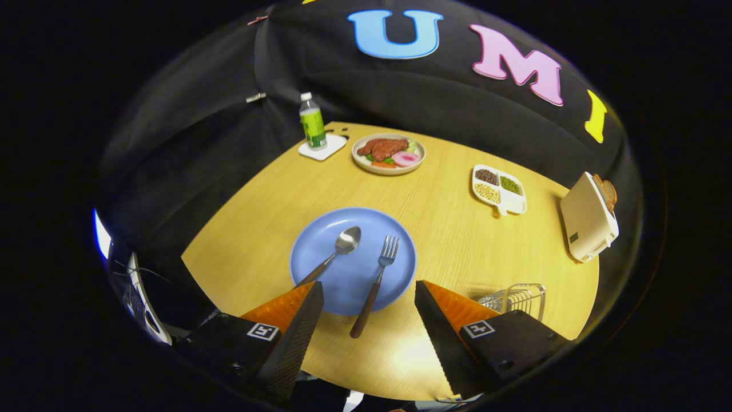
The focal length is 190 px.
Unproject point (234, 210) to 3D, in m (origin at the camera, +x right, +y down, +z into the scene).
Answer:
(-0.338, -0.008, 0.377)

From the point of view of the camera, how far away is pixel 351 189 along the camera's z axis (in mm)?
412

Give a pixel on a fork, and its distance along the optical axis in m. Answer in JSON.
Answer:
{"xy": [377, 274], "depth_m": 0.268}

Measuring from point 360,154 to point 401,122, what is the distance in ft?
0.936

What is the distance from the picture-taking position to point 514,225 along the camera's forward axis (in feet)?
1.056

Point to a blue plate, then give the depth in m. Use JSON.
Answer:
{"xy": [354, 278], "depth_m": 0.265}

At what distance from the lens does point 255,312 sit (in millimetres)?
83

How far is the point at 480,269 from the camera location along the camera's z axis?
0.263 m

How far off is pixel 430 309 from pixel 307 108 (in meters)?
0.564

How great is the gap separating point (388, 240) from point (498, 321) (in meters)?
0.249

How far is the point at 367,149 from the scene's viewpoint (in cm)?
49.6

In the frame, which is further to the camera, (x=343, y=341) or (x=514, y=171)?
(x=514, y=171)

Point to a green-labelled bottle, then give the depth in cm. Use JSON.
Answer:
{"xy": [312, 121], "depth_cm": 45.6}

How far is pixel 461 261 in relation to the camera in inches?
10.96

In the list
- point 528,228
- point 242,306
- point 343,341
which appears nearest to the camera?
point 343,341

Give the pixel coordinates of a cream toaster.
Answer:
[589,220]

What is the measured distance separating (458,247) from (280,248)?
31.8 centimetres

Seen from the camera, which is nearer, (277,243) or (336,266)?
(336,266)

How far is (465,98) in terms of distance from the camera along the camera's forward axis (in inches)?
16.60

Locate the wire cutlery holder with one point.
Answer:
[517,298]

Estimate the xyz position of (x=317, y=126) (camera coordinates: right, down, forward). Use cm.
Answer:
(-15.3, -29.1, 47.4)

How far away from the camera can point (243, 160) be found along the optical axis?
2.391 feet
